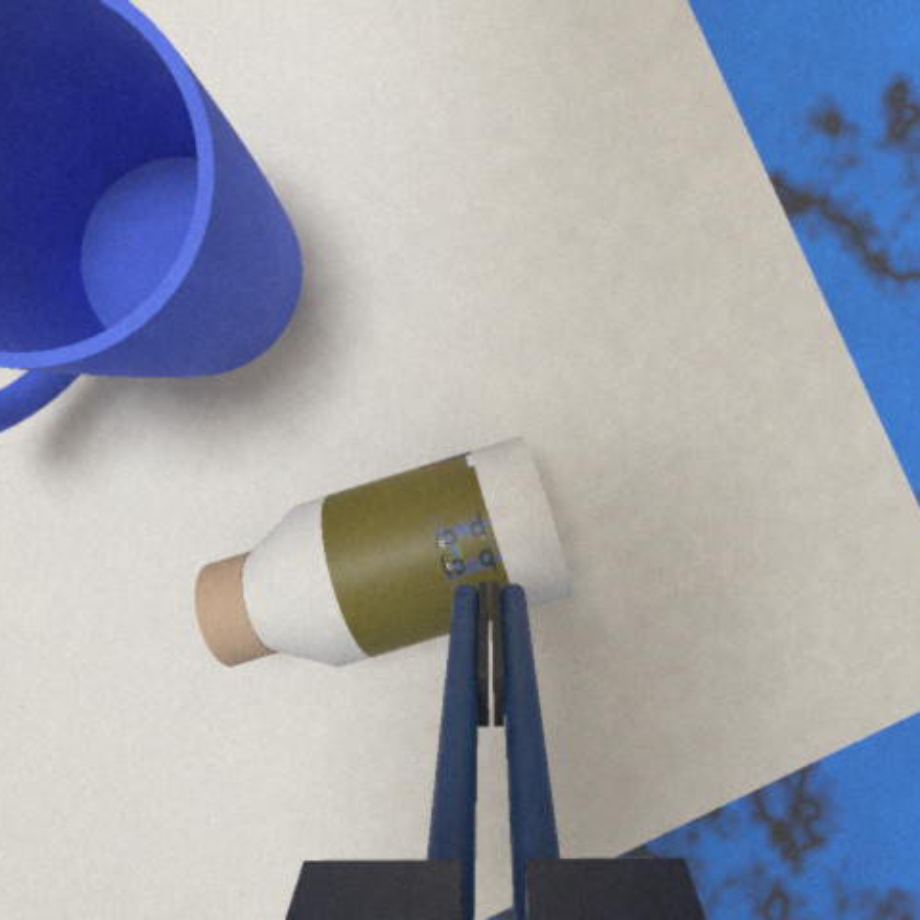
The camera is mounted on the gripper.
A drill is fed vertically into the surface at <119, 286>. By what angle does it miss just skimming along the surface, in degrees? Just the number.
90

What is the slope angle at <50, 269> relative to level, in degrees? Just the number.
85

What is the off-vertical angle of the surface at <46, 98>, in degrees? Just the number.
3

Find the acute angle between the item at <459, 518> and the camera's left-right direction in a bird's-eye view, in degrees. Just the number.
17

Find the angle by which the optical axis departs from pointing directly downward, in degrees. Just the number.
3

